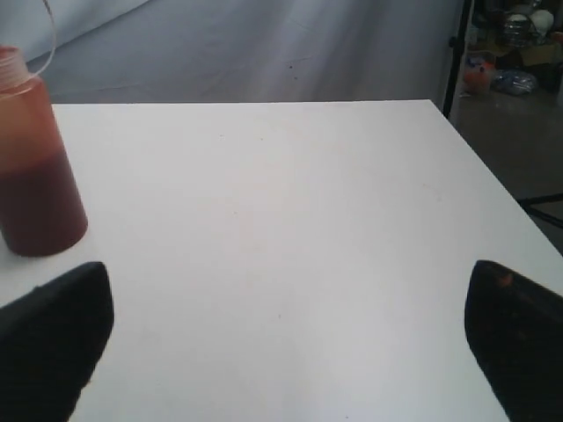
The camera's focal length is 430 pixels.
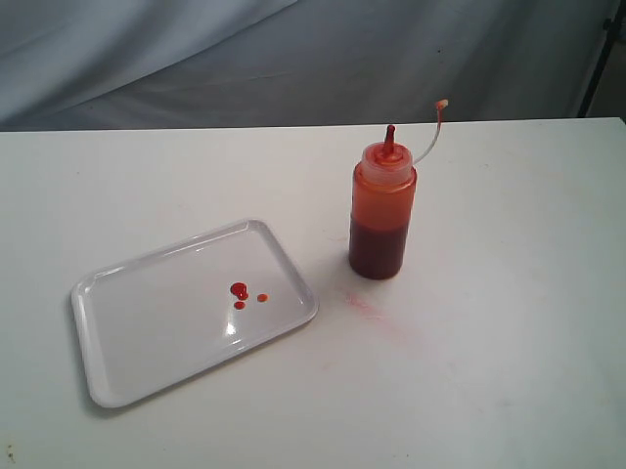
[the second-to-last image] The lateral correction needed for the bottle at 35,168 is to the left.
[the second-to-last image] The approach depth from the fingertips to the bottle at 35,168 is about 0.238 m.
